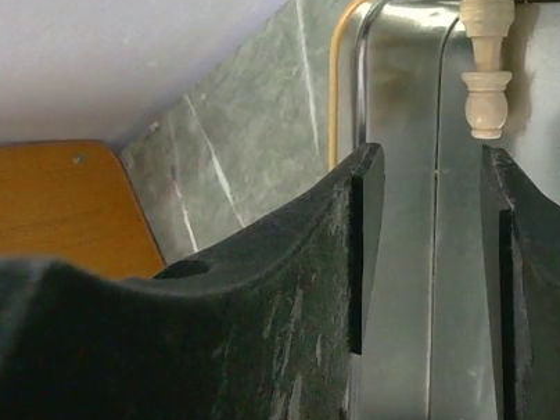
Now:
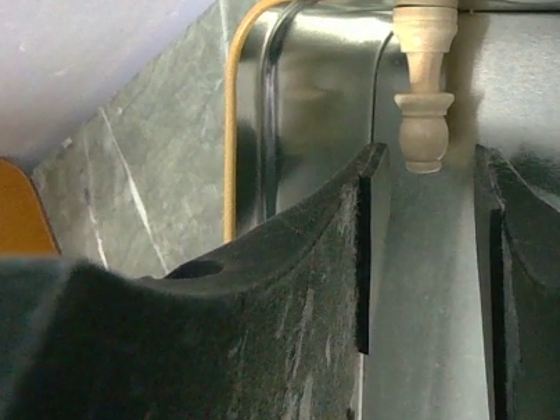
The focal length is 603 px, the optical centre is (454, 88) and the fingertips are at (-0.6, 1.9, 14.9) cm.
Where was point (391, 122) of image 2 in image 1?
[457, 97]
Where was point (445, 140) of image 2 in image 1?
[505, 111]
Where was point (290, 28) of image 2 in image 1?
[377, 18]
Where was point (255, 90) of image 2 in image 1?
[350, 71]
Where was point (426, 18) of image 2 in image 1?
[487, 8]
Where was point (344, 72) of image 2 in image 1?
[415, 55]
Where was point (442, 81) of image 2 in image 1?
[502, 61]
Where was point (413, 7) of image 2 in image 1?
out of view
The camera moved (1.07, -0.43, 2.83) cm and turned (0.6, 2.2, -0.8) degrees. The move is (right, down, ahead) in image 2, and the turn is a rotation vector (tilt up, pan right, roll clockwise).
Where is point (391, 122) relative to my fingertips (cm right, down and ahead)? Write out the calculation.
In image 1: (457, 97)
Lens distortion: small
Without the rotation = (457, 97) rotated by (-0.6, -2.2, 0.8) degrees = (434, 103)
Disparity in x = 434 − 391 = 43 px
Pixels from centre = 434 − 454 = -20 px
Depth = (focal length × move right − pixels from centre × move ahead) / disparity = (603 × 1.07 − (-20) × 2.83) / 43 = (645.21 − (-56.6)) / 43 = 701.81 / 43 = 16.3 cm
Right of the camera = (x − centre x) × depth / focal length = (391 − 454) × 16.3 / 603 = -1.7 cm
Down from the camera = (y − centre y) × depth / focal length = (122 − 88) × 16.3 / 603 = 0.9 cm
From the fingertips = (right, down, depth) − fingertips = (-1.7, 0.9, 16.3) − (-0.6, 1.9, 14.9) = (-1.1, -1.0, 1.4) cm
Between the fingers? no
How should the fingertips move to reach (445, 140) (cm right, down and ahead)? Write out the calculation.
In image 1: (505, 111)
Lens distortion: small
Without the rotation = (505, 111) rotated by (-0.6, -2.2, 0.8) degrees = (481, 118)
Disparity in x = 481 − 445 = 36 px
Pixels from centre = 481 − 454 = 27 px
Depth = (focal length × move right − pixels from centre × move ahead) / disparity = (603 × 1.07 − 27 × 2.83) / 36 = (645.21 − 76.41) / 36 = 568.8 / 36 = 15.8 cm
Right of the camera = (x − centre x) × depth / focal length = (445 − 454) × 15.8 / 603 = -0.2 cm
Down from the camera = (y − centre y) × depth / focal length = (140 − 88) × 15.8 / 603 = 1.4 cm
From the fingertips = (right, down, depth) − fingertips = (-0.2, 1.4, 15.8) − (-0.6, 1.9, 14.9) = (0.4, -0.5, 0.9) cm
Between the fingers? maybe
